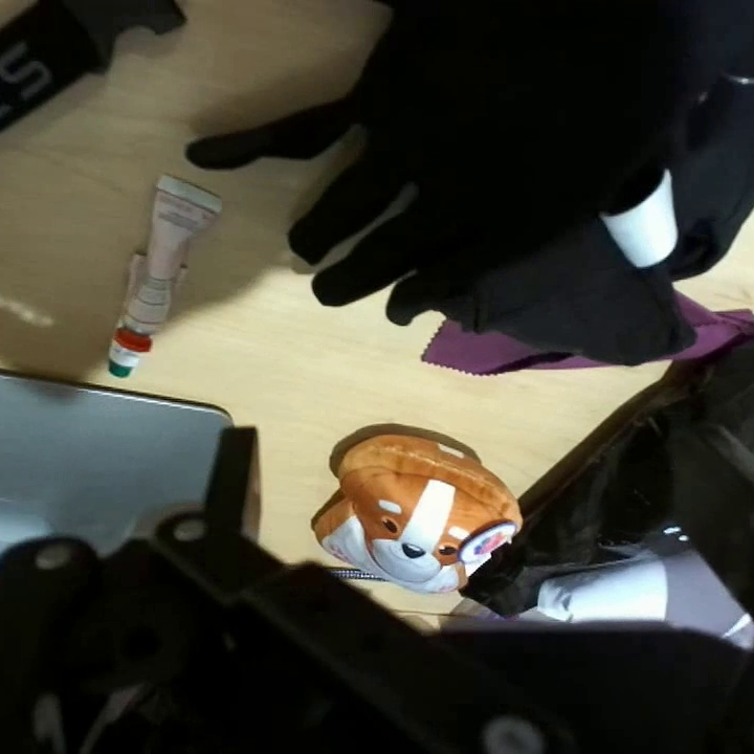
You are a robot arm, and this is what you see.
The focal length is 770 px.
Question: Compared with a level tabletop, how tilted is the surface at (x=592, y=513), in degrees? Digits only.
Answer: 21

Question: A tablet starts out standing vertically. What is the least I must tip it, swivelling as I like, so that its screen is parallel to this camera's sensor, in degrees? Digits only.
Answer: 44

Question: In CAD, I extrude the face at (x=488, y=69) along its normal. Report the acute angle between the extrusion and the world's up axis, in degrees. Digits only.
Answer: 41

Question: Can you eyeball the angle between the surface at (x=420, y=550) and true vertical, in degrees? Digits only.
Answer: 76

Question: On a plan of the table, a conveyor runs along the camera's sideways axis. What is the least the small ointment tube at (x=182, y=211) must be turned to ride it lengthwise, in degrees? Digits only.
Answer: 56

